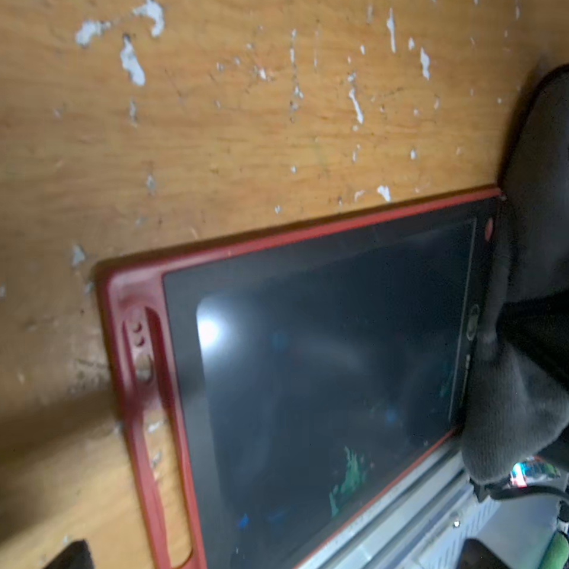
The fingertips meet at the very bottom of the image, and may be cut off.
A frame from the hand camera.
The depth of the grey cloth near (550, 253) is 225 mm.
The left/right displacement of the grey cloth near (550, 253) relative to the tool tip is 160 mm to the right.
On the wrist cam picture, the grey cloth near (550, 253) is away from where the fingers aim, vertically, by 24 mm up.
